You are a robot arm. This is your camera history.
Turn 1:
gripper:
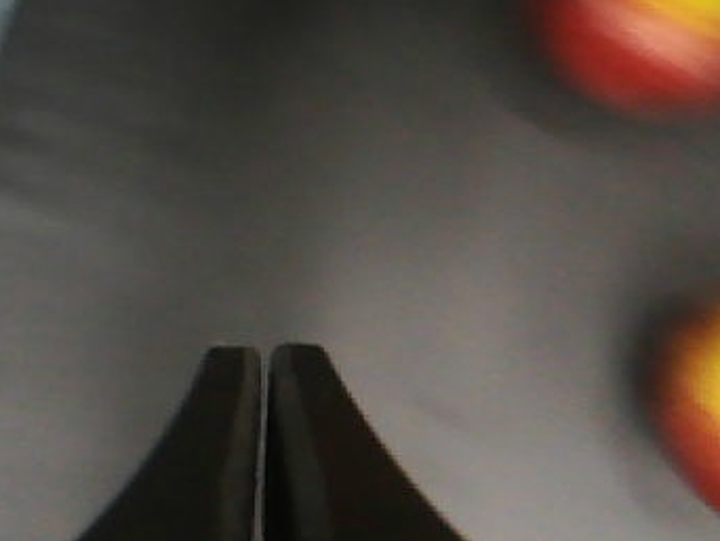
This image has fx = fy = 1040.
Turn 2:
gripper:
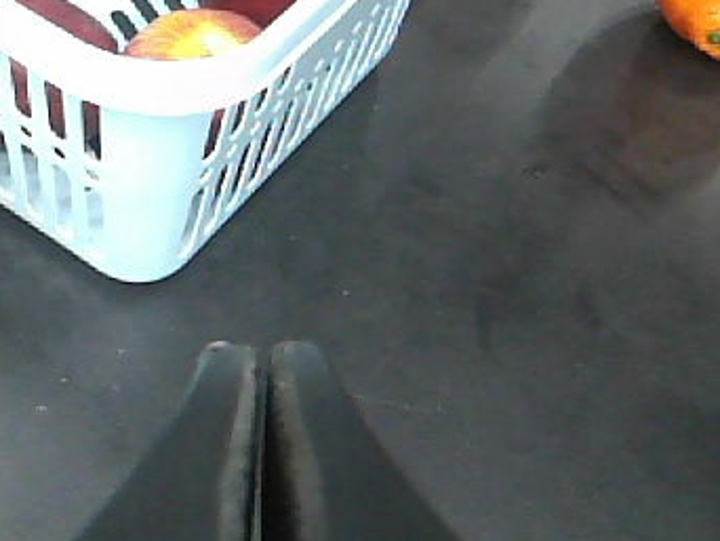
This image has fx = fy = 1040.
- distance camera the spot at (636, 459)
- About 44.9 cm
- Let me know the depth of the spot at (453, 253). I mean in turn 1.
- About 38.0 cm
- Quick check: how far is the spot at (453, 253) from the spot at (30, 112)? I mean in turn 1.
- About 16.6 cm
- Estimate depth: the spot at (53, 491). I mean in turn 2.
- About 38.2 cm
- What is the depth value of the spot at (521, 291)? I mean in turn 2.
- About 48.8 cm
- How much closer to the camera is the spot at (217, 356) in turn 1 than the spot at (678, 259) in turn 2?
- 41.1 cm
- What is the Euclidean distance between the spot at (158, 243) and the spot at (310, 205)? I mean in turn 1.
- About 5.7 cm
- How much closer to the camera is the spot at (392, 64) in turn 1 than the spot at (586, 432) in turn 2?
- 6.5 cm
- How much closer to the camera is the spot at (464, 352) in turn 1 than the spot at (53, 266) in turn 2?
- 5.8 cm
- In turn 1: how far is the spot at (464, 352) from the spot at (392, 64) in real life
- About 10.8 cm
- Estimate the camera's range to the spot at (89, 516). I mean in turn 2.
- About 38.0 cm
